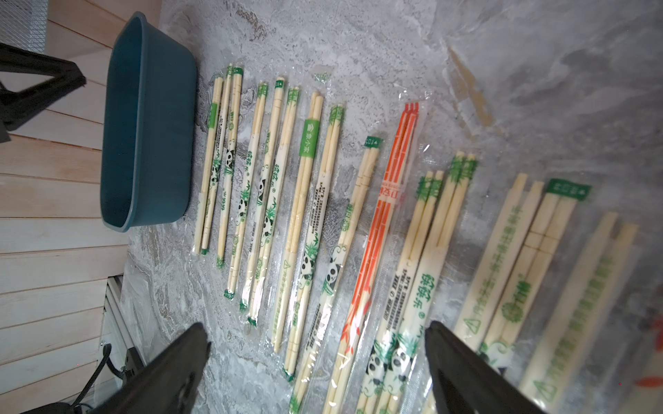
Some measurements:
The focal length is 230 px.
1. For a student exercise: find the displacement, in the gripper frame, from the fingertips to the shallow dark teal plastic tray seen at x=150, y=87.
A) left: 18.6 cm, up: 8.2 cm, forward: 21.4 cm B) left: 18.6 cm, down: 8.2 cm, forward: 21.4 cm C) right: 18.6 cm, up: 8.2 cm, forward: 21.4 cm D) right: 18.6 cm, down: 8.2 cm, forward: 21.4 cm
A) left: 18.6 cm, up: 8.2 cm, forward: 21.4 cm
